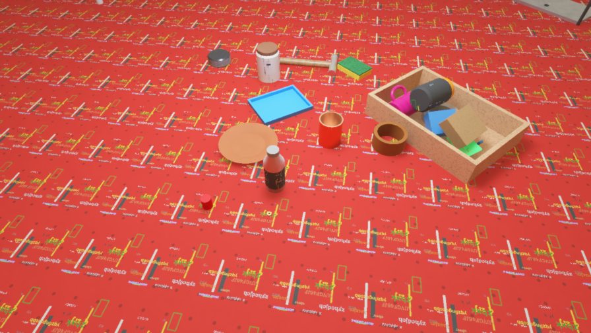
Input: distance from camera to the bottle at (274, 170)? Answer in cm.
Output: 86.8
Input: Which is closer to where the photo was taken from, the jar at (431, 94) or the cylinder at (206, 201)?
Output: cylinder
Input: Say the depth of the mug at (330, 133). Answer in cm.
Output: 100.1
